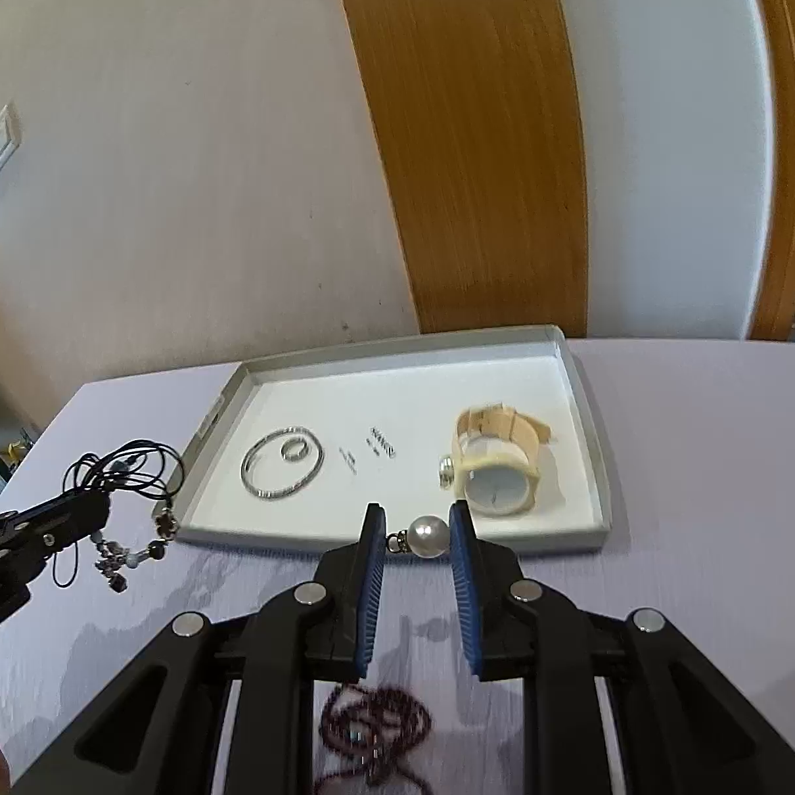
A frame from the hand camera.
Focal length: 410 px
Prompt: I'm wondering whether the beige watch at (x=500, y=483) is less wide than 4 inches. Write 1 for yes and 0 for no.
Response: 1

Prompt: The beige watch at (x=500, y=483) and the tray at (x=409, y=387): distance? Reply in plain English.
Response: That's roughly 6 inches.

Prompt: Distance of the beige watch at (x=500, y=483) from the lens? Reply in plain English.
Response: Its depth is about 8 inches.

